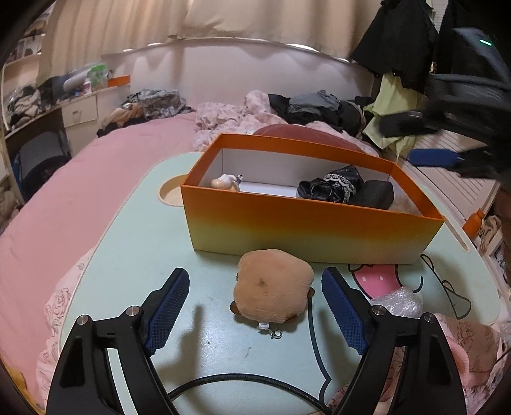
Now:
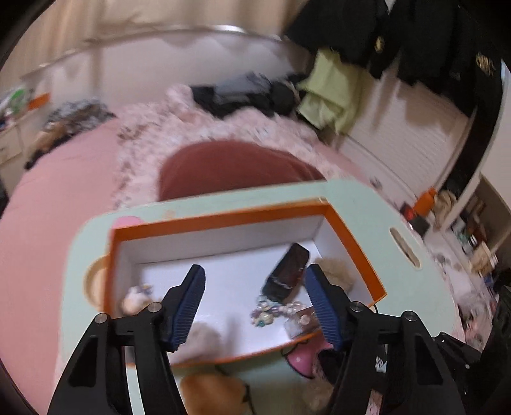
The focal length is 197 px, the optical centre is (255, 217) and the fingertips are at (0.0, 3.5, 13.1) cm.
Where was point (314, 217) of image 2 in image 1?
[382, 173]
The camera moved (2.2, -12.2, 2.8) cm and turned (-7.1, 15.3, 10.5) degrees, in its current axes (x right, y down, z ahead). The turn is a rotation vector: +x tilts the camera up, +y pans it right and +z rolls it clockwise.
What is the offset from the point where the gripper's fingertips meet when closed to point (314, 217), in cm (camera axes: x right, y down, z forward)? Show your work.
In image 1: (382, 173)
Lens distortion: too large to triangulate
Depth ≈ 22.7 cm
Right of the camera ≈ 7.1 cm
Down from the camera ≈ 0.0 cm
From the fingertips = (right, down, depth) - fingertips = (7.1, 0.0, 22.7) - (0.0, 3.5, 13.1) = (7.1, -3.5, 9.6) cm
Would closing now pinch that exact spot? no
